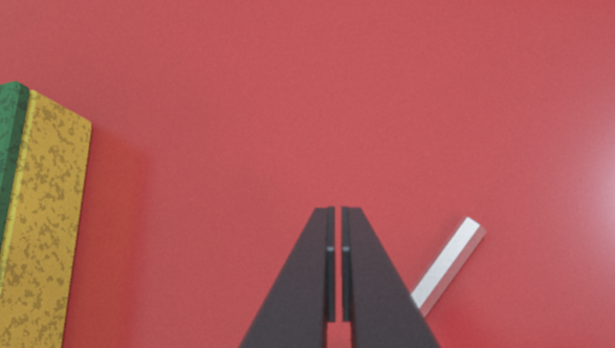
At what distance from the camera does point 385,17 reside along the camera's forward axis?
0.194 metres

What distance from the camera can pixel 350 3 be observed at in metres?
0.202

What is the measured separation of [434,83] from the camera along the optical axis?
17.9cm

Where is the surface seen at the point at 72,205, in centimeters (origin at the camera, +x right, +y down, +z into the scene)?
(-8.8, 1.2, 21.3)

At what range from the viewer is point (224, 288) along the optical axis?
0.603 ft

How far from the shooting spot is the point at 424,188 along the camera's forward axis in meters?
0.168

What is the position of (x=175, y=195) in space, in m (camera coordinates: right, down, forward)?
(-0.048, 0.008, 0.204)

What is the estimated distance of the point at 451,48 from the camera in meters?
0.180

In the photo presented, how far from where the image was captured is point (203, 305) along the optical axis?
7.27 inches

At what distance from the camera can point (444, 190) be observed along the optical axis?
0.544ft

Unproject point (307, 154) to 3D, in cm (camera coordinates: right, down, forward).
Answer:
(0.0, -0.7, 18.8)

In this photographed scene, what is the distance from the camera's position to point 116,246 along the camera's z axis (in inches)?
8.13
